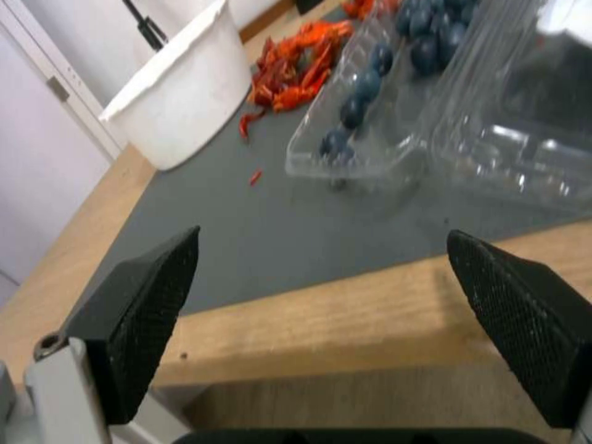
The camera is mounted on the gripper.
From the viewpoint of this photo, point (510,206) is 136 millimeters away.
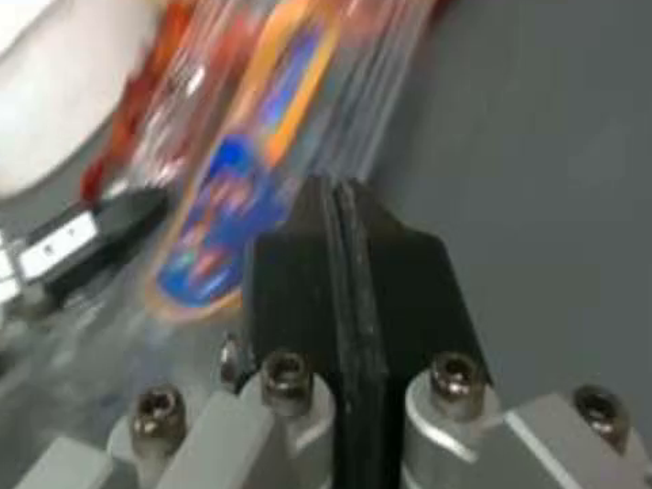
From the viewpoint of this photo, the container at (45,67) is 442 millimeters away.
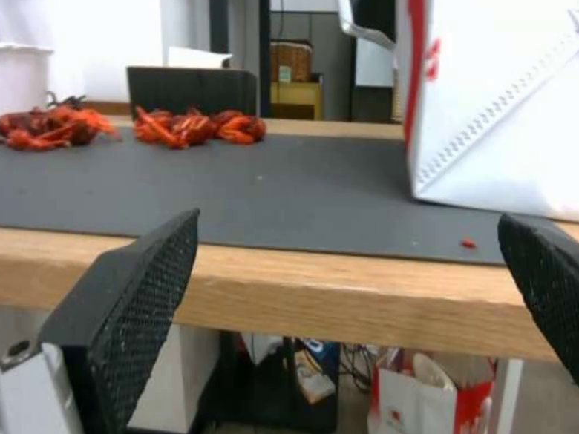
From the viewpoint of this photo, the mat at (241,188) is 305 millimeters away.
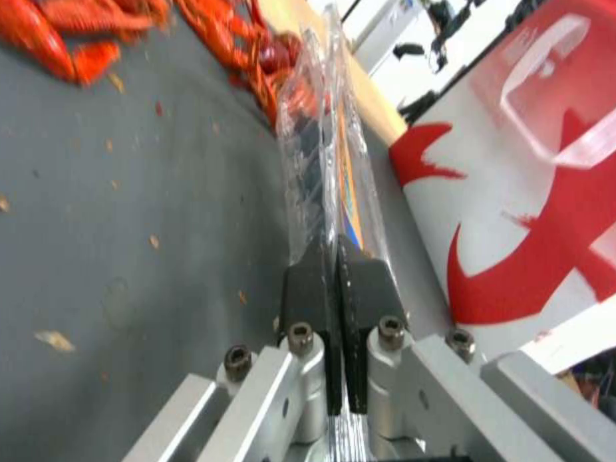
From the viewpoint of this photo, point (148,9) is 178 millimeters away.
